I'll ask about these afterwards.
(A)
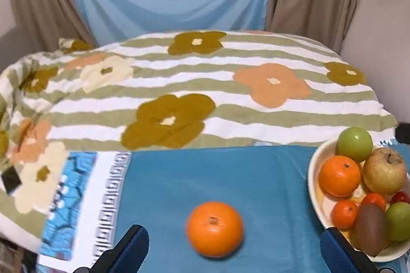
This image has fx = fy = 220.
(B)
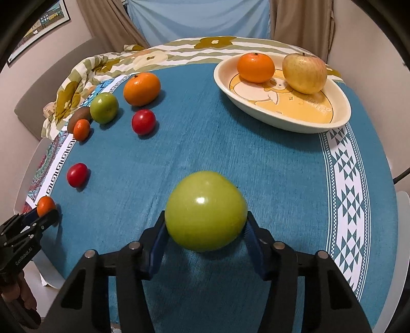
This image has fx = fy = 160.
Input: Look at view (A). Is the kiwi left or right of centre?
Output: Right.
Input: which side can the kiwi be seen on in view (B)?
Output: Left.
